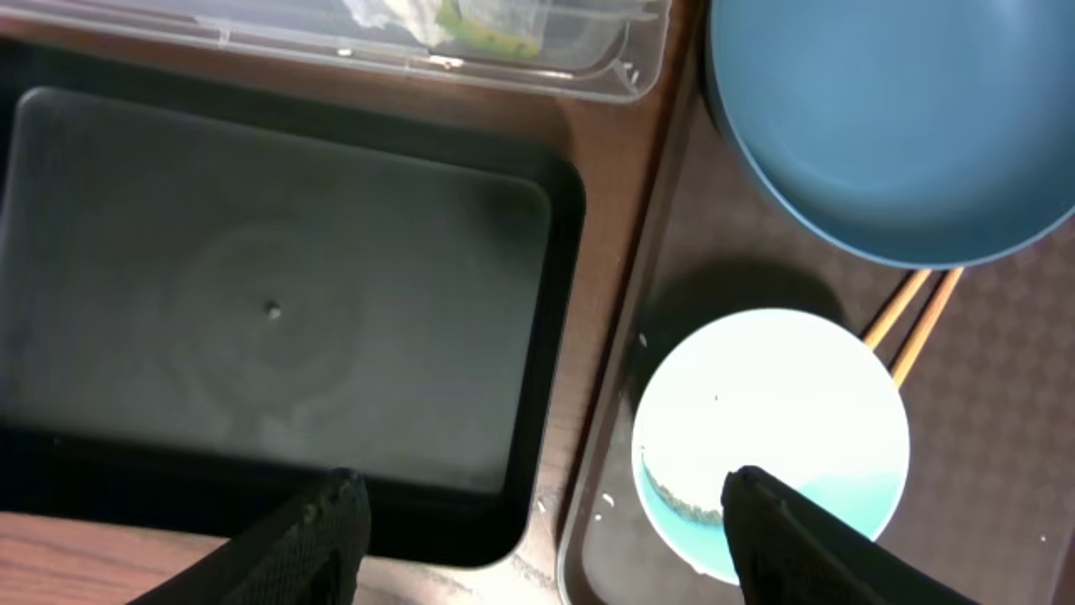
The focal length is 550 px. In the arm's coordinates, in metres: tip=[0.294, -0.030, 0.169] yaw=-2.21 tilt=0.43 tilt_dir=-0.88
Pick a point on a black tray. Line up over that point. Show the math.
Black tray: pixel (289, 261)
Spot straight below the gripper: (501, 358)
Error right in the picture: about -0.102 m
Error up in the picture: about 0.047 m
Picture right, in the arm's axes = (cos(yaw), sin(yaw)) = (cos(-2.21), sin(-2.21)) = (-0.597, -0.803)
Picture up, in the arm's axes = (-sin(yaw), cos(yaw)) = (0.803, -0.597)
Move = error right * picture right + error up * picture up = -0.102 * (-0.597, -0.803) + 0.047 * (0.803, -0.597) = (0.099, 0.054) m
Goal = tip + move = (0.294, -0.030) + (0.099, 0.054) = (0.393, 0.024) m
Distance to move = sqrt(0.099^2 + 0.054^2) = 0.113 m
Lined up before moving (within 0.02 m)? 0.113 >= 0.02, so no
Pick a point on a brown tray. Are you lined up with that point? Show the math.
Brown tray: pixel (729, 259)
Spot straight below the gripper: (501, 358)
Error right in the picture: about 0.118 m
Error up in the picture: about 0.050 m
Picture right, in the arm's axes = (cos(yaw), sin(yaw)) = (cos(-2.21), sin(-2.21)) = (-0.597, -0.803)
Picture up, in the arm's axes = (-sin(yaw), cos(yaw)) = (0.803, -0.597)
Move = error right * picture right + error up * picture up = 0.118 * (-0.597, -0.803) + 0.050 * (0.803, -0.597) = (-0.030, -0.125) m
Goal = tip + move = (0.294, -0.030) + (-0.030, -0.125) = (0.264, -0.155) m
Distance to move = sqrt((-0.030)^2 + (-0.125)^2) = 0.129 m
Lined up (within 0.02 m)? 0.129 >= 0.02, so no
